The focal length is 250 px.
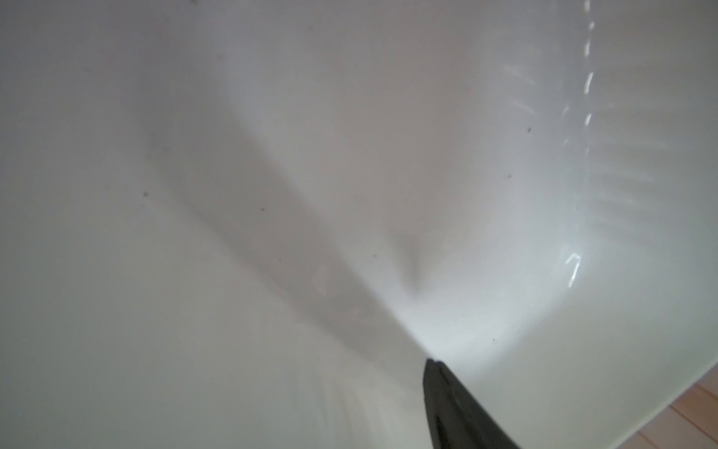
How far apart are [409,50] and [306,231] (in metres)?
0.06

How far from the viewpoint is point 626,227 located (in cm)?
11.7

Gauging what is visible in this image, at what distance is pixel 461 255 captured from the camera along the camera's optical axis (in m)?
0.11

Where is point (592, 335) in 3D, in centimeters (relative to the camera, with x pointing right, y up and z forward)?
(12.0, -4.9, 12.5)

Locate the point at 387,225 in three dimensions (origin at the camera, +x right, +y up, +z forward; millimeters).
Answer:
(13, 2, 91)

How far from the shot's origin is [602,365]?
119 mm

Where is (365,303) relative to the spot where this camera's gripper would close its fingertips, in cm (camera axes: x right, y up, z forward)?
(0.6, 2.1, 1.1)

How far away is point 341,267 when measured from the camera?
9.3 centimetres

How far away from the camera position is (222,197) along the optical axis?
0.07 m

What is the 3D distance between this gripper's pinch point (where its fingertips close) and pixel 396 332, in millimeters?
35

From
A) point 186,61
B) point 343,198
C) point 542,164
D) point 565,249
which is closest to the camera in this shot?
point 186,61

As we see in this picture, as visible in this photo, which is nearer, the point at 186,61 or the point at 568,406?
the point at 186,61

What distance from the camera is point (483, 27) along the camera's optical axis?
70 mm

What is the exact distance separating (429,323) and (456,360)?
0.04 metres

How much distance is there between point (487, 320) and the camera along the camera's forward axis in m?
0.14

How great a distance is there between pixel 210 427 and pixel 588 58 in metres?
0.17

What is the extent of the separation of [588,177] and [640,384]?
88mm

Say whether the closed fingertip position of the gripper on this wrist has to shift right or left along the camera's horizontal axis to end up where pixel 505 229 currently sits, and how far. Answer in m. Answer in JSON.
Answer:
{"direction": "right", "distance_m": 0.068}

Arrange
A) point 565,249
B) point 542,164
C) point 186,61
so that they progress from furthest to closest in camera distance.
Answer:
1. point 565,249
2. point 542,164
3. point 186,61

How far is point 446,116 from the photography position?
0.08 metres

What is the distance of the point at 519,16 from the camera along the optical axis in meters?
0.07

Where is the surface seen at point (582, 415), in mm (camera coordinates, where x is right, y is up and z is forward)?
(106, -79, 115)

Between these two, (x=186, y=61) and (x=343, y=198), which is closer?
(x=186, y=61)

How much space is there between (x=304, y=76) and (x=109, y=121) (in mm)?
44

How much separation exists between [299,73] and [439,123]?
0.04 metres

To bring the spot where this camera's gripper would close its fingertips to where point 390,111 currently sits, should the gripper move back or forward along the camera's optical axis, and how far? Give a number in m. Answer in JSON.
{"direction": "back", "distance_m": 0.023}

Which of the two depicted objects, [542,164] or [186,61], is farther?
[542,164]
